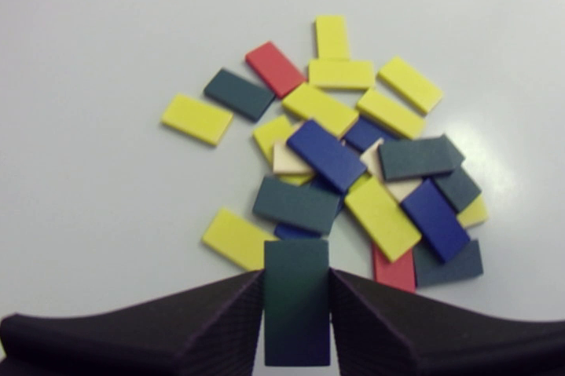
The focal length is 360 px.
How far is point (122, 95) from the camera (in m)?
0.222
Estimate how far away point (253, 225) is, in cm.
18.8
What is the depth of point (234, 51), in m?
0.231
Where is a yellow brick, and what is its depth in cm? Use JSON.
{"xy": [235, 238], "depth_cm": 18.6}
